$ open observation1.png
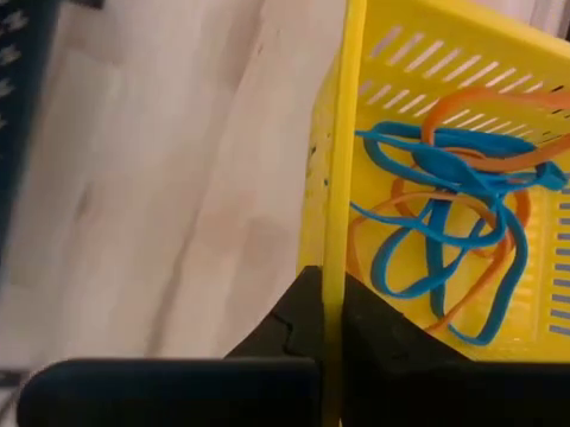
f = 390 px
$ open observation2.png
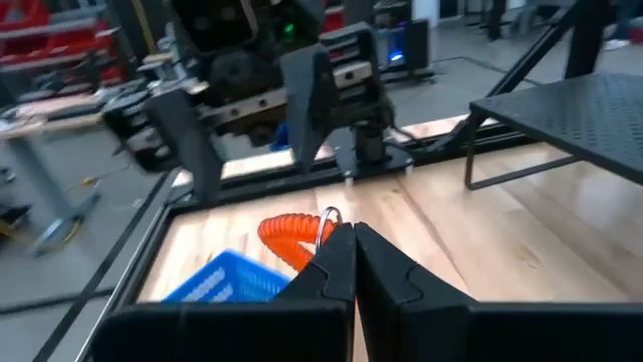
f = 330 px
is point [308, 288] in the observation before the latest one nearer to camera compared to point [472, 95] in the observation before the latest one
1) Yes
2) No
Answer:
1) Yes
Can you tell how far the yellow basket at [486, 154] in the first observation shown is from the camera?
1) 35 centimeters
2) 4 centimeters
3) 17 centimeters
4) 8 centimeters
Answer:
3) 17 centimeters
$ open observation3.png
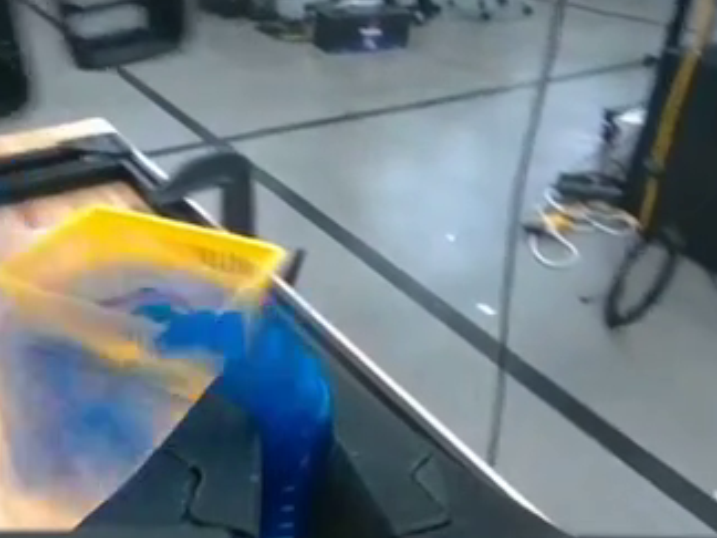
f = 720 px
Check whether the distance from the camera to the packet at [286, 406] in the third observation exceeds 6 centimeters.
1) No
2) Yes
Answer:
2) Yes
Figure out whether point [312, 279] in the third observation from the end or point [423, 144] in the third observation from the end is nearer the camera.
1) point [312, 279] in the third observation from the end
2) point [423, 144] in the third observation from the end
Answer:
1) point [312, 279] in the third observation from the end
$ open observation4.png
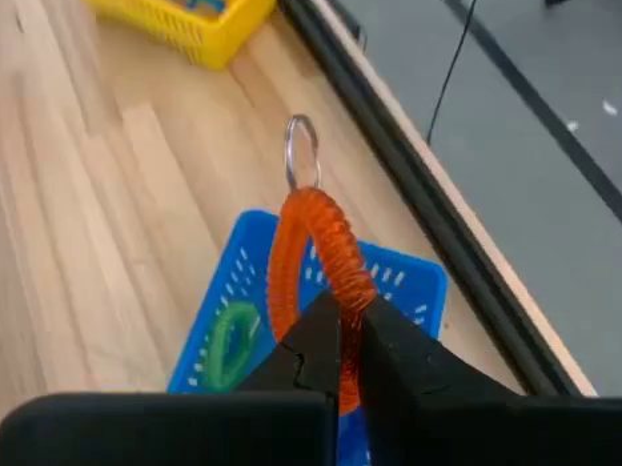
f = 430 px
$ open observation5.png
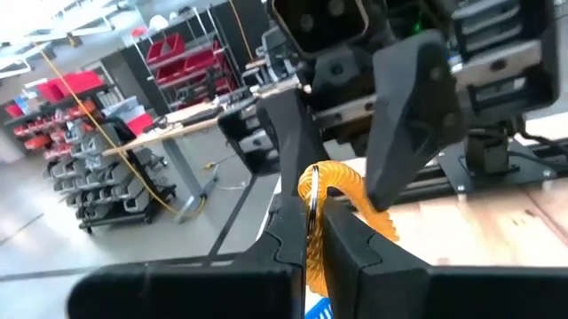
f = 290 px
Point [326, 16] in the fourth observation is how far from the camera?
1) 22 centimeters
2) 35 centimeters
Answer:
2) 35 centimeters
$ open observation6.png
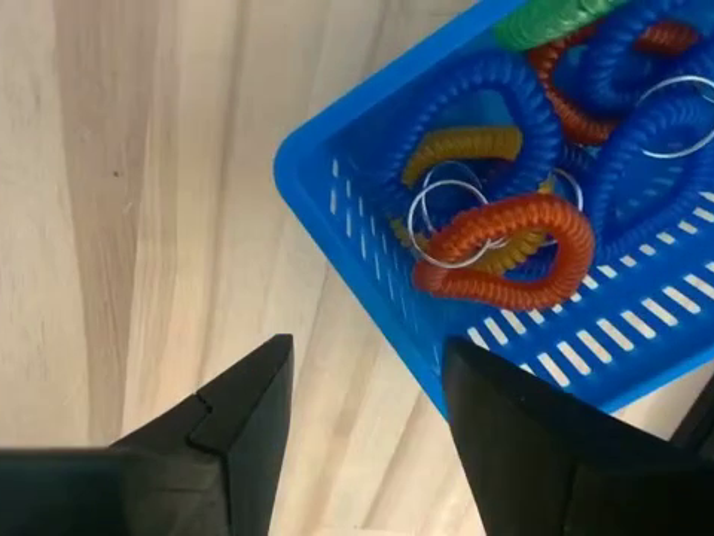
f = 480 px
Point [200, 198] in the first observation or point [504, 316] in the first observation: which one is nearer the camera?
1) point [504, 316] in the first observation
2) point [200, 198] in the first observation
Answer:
1) point [504, 316] in the first observation
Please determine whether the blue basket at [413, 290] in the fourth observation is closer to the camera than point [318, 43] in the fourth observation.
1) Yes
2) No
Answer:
1) Yes
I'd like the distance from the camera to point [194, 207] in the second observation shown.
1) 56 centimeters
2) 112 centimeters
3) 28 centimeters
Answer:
1) 56 centimeters
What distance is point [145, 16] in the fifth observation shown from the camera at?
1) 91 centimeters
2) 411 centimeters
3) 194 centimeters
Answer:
2) 411 centimeters
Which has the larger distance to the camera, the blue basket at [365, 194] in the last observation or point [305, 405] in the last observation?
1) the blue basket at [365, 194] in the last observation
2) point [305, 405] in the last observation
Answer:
2) point [305, 405] in the last observation
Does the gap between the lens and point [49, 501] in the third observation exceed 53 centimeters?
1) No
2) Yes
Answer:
1) No
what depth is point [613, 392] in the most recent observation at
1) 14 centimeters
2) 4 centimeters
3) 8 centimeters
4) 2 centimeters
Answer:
1) 14 centimeters
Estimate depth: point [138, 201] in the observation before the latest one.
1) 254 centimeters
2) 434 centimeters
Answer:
1) 254 centimeters
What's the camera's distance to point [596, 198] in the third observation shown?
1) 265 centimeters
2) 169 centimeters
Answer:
1) 265 centimeters
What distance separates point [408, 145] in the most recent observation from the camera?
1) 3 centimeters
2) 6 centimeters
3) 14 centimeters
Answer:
3) 14 centimeters
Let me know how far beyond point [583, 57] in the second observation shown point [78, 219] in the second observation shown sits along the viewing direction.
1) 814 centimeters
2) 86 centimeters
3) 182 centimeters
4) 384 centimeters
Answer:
3) 182 centimeters
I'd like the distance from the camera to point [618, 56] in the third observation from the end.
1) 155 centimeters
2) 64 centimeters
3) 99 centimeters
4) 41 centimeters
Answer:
1) 155 centimeters
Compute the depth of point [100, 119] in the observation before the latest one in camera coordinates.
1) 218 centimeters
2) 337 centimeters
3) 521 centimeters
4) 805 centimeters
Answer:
1) 218 centimeters
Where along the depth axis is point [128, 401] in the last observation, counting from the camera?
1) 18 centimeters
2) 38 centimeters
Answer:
1) 18 centimeters
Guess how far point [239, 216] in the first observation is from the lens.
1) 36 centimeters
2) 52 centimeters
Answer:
1) 36 centimeters
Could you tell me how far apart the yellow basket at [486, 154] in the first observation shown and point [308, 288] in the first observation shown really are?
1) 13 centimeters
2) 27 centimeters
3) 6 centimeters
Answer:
1) 13 centimeters
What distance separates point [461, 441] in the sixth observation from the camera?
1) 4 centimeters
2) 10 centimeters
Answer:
2) 10 centimeters
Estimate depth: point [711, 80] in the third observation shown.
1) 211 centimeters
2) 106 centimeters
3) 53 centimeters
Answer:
1) 211 centimeters
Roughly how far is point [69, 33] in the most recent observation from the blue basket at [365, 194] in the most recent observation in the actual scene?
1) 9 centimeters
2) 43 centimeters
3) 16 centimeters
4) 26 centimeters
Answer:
1) 9 centimeters
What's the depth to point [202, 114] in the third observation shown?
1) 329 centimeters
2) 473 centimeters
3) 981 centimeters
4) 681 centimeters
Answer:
1) 329 centimeters
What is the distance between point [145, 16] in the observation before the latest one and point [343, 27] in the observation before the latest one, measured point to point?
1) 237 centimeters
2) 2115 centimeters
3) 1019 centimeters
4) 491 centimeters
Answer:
4) 491 centimeters
